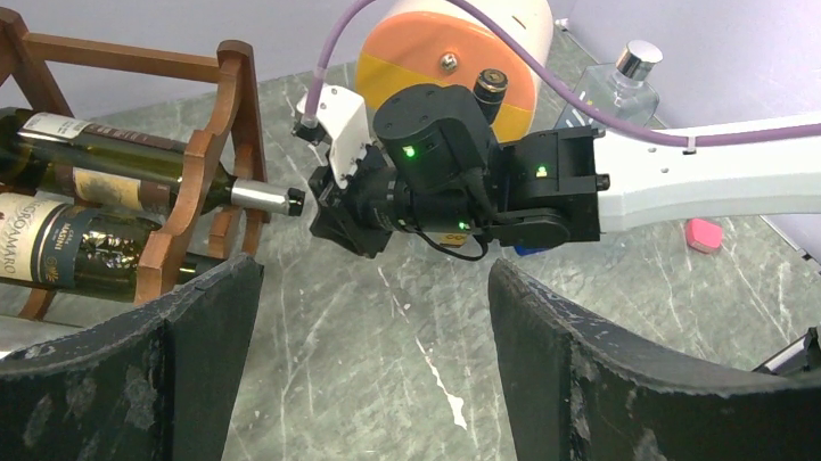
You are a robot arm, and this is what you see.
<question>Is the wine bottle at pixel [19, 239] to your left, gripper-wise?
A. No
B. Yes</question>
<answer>B</answer>
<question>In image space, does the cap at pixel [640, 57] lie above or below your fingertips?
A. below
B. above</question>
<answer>B</answer>
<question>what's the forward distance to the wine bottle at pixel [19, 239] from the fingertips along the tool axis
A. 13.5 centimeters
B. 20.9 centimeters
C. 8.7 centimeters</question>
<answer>A</answer>
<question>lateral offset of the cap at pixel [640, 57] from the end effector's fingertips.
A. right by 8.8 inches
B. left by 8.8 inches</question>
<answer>A</answer>
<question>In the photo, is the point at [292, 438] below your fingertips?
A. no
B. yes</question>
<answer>B</answer>
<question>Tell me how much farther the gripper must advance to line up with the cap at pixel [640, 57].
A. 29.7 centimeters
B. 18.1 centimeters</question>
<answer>A</answer>
